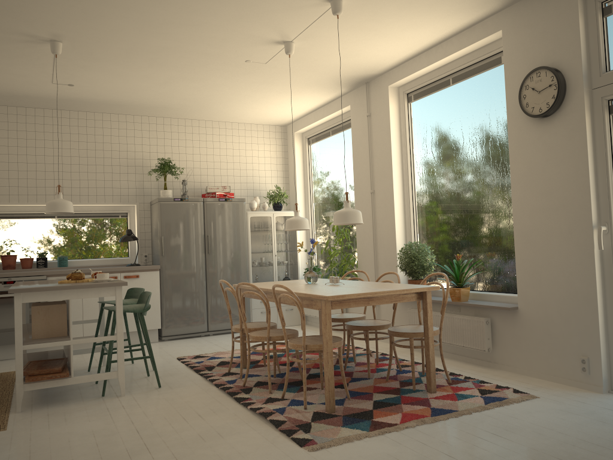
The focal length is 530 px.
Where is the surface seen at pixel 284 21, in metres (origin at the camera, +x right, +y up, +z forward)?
(-0.18, 1.65, 4.30)

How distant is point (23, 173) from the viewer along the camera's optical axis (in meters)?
6.33

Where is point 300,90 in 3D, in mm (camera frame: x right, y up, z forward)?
(-73, 1580, 6172)

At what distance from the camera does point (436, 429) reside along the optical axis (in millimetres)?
3025

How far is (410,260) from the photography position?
526 cm

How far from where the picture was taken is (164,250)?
6.52m

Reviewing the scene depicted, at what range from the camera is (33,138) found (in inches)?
252

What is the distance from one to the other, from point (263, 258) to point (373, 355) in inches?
101

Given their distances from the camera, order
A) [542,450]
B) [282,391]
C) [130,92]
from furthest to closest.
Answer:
[130,92], [282,391], [542,450]

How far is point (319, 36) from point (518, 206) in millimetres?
2202

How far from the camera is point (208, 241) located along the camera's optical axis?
678 centimetres

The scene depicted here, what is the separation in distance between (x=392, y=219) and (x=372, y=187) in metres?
0.49

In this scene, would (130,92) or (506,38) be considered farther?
(130,92)

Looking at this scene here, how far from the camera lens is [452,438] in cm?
287

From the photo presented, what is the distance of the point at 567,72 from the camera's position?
3757 millimetres

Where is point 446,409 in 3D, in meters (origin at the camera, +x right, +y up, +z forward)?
(0.88, -1.16, 3.36)

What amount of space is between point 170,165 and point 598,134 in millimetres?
5183

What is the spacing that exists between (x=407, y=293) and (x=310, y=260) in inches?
41.4

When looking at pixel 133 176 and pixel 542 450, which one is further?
pixel 133 176

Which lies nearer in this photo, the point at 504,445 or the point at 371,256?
the point at 504,445

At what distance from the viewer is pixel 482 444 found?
109 inches

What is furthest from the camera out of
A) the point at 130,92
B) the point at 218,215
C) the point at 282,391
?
the point at 218,215

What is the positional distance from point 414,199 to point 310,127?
241 centimetres
